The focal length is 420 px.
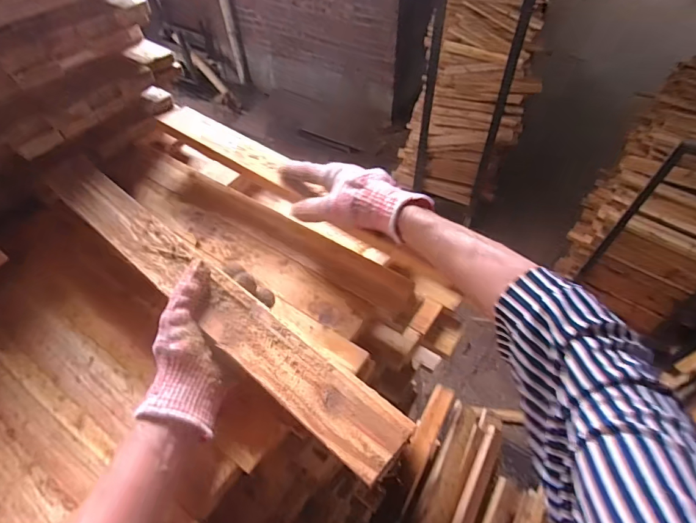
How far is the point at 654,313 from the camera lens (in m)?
2.00

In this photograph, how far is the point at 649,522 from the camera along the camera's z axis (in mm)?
187

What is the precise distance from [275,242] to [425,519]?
85.6cm

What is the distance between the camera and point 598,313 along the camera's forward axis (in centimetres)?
29.1

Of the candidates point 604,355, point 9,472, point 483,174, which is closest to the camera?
point 604,355

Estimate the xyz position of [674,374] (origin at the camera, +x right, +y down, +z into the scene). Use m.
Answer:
(1.151, 0.397, 1.475)

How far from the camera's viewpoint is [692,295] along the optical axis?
1.84 m

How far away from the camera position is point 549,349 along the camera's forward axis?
28.8 centimetres

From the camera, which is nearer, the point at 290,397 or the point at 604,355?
the point at 604,355

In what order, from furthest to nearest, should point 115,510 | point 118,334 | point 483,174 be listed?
point 483,174, point 118,334, point 115,510

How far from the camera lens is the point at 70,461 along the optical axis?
0.38 m

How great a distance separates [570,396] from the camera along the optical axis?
264 mm

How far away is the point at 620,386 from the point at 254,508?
353 millimetres

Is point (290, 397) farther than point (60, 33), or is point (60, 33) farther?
point (60, 33)

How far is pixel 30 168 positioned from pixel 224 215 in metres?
0.30

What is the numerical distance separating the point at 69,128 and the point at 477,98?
258.6 cm

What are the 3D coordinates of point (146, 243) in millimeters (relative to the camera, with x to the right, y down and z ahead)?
(-215, -19, 446)

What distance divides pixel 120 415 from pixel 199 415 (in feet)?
0.37

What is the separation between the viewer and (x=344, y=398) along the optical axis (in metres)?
0.35

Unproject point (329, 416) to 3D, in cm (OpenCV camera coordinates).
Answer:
(-1.5, 12.6, 33.9)

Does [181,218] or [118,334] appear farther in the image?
[181,218]

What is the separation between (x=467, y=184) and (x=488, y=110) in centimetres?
50.0

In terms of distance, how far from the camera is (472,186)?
8.544ft
